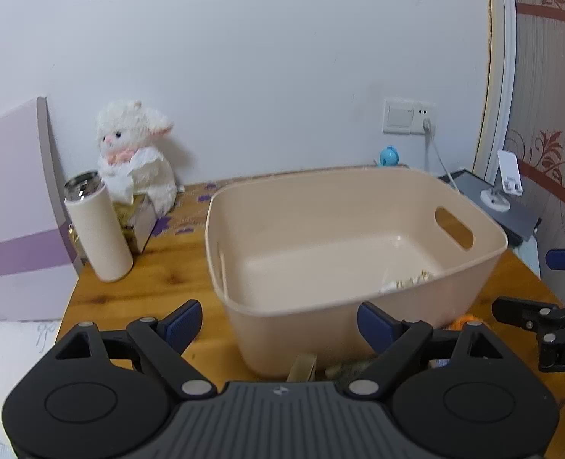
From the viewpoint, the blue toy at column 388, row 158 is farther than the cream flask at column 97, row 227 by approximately 30.0 cm.
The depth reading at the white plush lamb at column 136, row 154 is 44.6 cm.
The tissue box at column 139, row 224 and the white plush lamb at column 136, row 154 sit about 13.2 cm from each other.
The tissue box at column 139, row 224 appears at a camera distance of 42.0 cm.
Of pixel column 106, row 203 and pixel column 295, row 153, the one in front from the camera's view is pixel column 106, row 203.
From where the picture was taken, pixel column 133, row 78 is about 46.5 cm away.
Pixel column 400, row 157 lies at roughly 72.0 cm from the camera.
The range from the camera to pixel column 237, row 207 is 34.7 cm.
